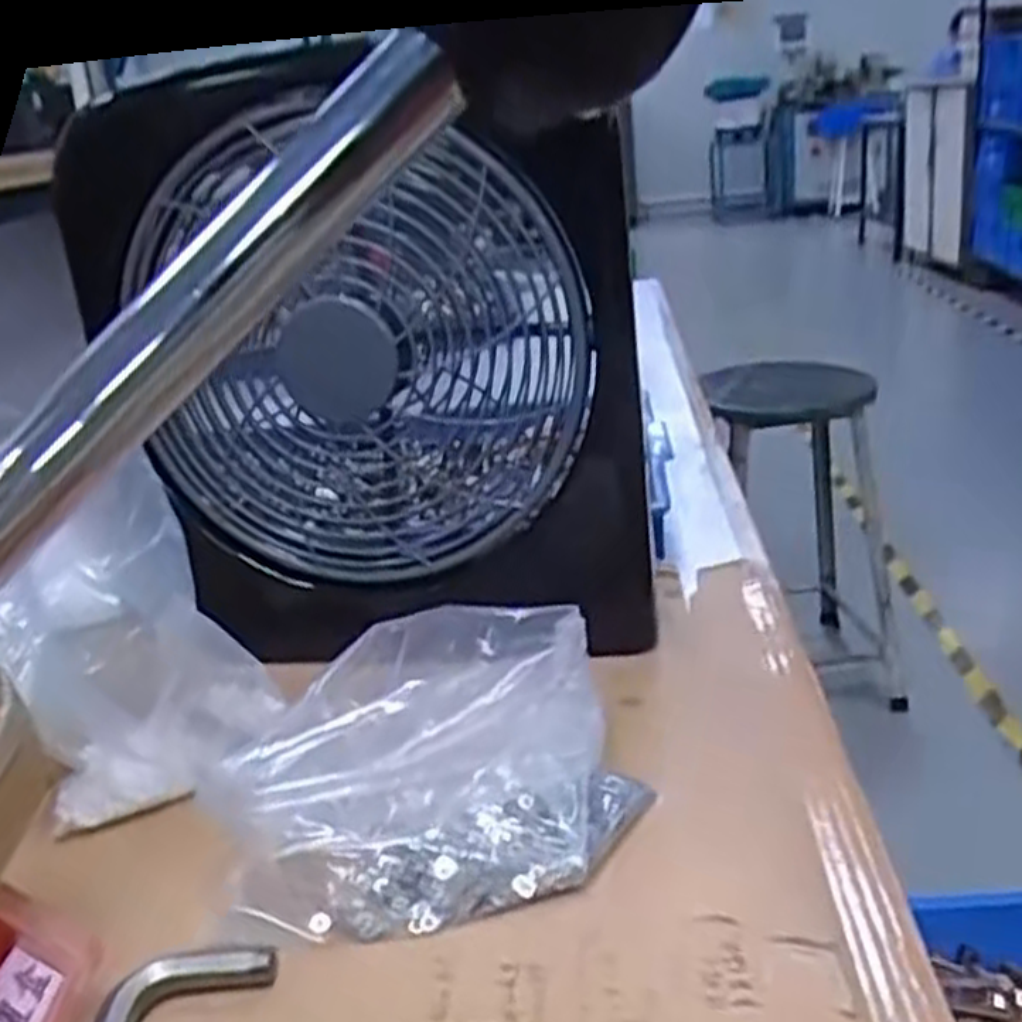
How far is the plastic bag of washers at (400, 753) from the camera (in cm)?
45.5
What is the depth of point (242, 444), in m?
0.552
